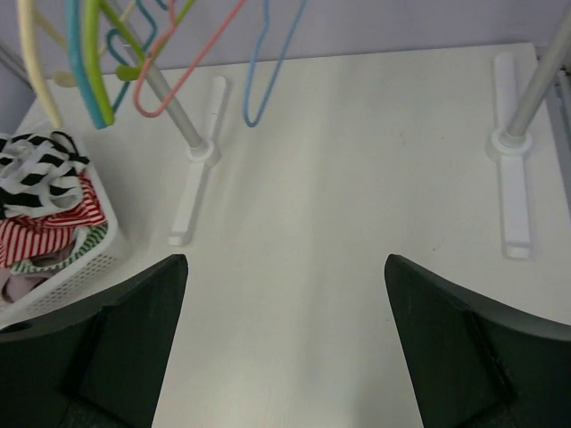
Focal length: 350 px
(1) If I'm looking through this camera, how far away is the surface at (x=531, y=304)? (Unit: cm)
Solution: around 43.8 centimetres
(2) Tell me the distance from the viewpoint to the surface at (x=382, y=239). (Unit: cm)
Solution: around 51.6 centimetres
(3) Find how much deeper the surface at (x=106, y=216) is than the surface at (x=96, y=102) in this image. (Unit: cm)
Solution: around 26.3 centimetres
